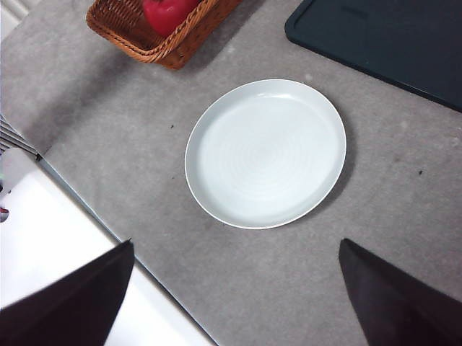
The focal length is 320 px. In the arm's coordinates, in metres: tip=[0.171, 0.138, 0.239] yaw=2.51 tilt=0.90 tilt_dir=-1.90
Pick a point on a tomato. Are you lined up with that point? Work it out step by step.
Tomato: pixel (167, 13)
Where the gripper would land, going straight down: (315, 303)
Offset right in the image: about -0.150 m
Offset up in the image: about 0.365 m
Image right, in the arm's axes = (cos(yaw), sin(yaw)) = (cos(2.51), sin(2.51)) = (-0.807, 0.590)
Image up, in the arm's axes = (-sin(yaw), cos(yaw)) = (-0.590, -0.807)
Move = offset right * image right + offset up * image up = -0.150 * (-0.807, 0.590) + 0.365 * (-0.590, -0.807) = (-0.094, -0.383) m
Target = tip + move = (0.171, 0.138) + (-0.094, -0.383) = (0.077, -0.245) m
Distance to move = sqrt((-0.094)^2 + (-0.383)^2) = 0.394 m
Lined up (within 0.02 m)? 0.394 >= 0.02, so no
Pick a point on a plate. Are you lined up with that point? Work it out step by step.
Plate: pixel (195, 130)
Where the gripper would land, going straight down: (315, 303)
Offset right in the image: about -0.123 m
Offset up in the image: about 0.201 m
Image right, in the arm's axes = (cos(yaw), sin(yaw)) = (cos(2.51), sin(2.51)) = (-0.807, 0.590)
Image up, in the arm's axes = (-sin(yaw), cos(yaw)) = (-0.590, -0.807)
Move = offset right * image right + offset up * image up = -0.123 * (-0.807, 0.590) + 0.201 * (-0.590, -0.807) = (-0.019, -0.235) m
Target = tip + move = (0.171, 0.138) + (-0.019, -0.235) = (0.152, -0.097) m
Distance to move = sqrt((-0.019)^2 + (-0.235)^2) = 0.236 m
Lined up (within 0.02 m)? 0.236 >= 0.02, so no
